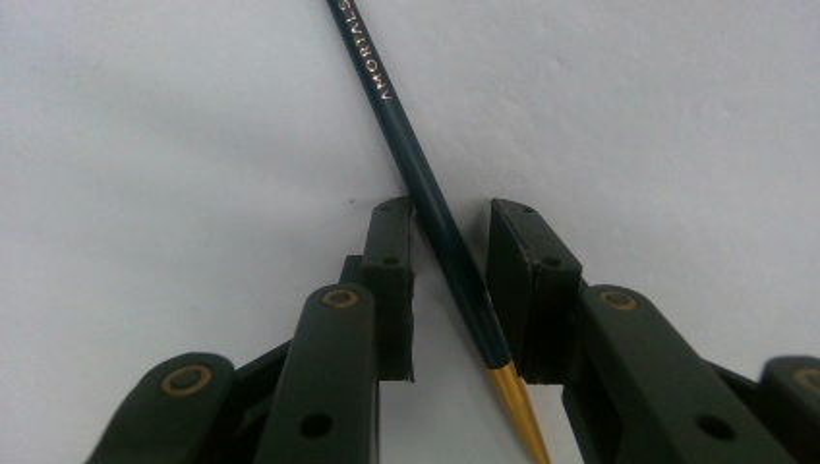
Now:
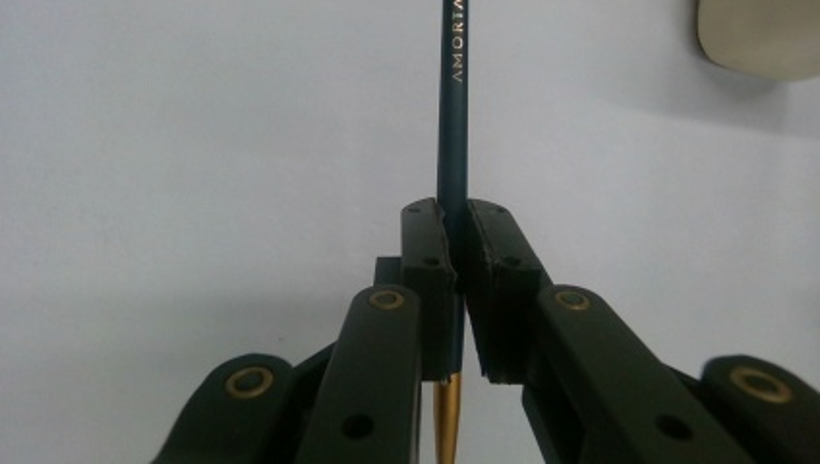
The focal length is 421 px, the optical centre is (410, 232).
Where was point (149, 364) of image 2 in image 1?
[163, 180]
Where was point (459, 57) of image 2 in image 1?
moved
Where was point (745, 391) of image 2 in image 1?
on the gripper
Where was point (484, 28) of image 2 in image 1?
out of view
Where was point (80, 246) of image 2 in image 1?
out of view
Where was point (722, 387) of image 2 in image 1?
on the gripper
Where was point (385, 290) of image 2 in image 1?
on the gripper
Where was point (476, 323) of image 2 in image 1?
on the gripper
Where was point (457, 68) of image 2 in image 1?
moved
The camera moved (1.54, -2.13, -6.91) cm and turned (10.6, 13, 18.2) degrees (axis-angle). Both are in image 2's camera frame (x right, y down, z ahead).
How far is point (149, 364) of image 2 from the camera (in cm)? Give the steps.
Same point in image 1: (163, 180)
Lens distortion: small
Without the rotation = (163, 180) rotated by (-10.6, -13, -18.2) degrees = (17, 368)
Parallax in x = 17 - 149 = -132 px
Pixels from centre = 17 - 410 = -393 px
Depth = (focal length * move right - pixels from centre * move ahead) / parallax = (421 * 1.54 - (-393) * (-6.91)) / (-132) = (648.34 - 2715.63) / (-132) = -2067.29 / (-132) = 15.7 cm
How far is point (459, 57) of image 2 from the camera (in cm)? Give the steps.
Same point in image 1: it moved, so can't triangulate
Depth: about 10.6 cm
